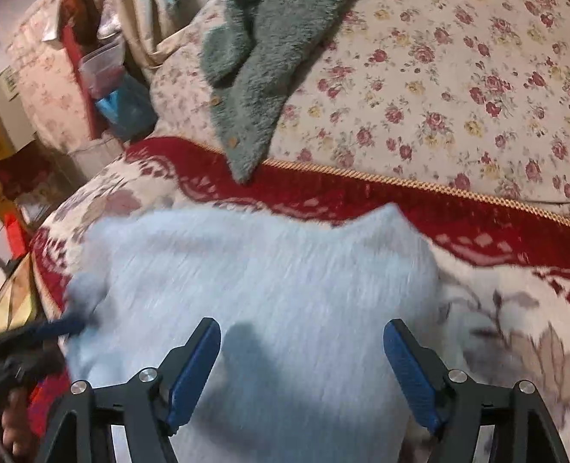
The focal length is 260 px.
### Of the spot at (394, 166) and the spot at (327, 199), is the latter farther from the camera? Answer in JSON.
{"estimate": true}

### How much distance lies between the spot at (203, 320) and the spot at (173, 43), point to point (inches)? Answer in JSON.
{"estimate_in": 37.6}

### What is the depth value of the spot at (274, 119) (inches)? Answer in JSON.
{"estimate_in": 18.2}

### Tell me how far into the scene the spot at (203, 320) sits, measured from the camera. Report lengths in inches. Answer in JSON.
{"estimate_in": 4.2}

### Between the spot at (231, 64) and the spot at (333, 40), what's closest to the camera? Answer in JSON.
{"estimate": "spot at (333, 40)"}

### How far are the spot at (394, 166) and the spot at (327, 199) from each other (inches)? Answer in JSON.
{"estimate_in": 4.8}

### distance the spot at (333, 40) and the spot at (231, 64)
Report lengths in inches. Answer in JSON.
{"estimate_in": 8.2}

